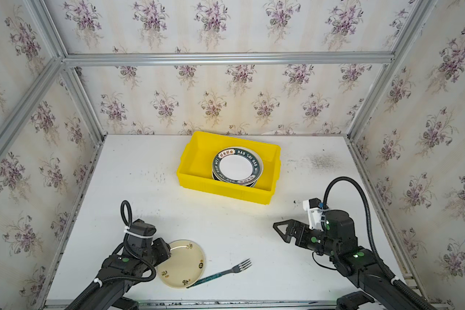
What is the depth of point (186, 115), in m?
1.213
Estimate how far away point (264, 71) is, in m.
1.078
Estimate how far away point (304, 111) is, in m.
1.216
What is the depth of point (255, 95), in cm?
115.9
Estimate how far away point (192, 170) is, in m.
1.109
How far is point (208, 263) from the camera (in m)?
0.863
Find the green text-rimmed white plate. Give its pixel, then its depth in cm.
(243, 166), 105.1 cm
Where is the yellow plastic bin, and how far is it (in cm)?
(194, 171), 111.9 cm
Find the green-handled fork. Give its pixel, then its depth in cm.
(246, 263), 84.7 cm
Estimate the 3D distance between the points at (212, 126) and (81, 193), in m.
0.629
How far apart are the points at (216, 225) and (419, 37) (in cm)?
94.8
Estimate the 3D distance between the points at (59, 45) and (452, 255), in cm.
140.5
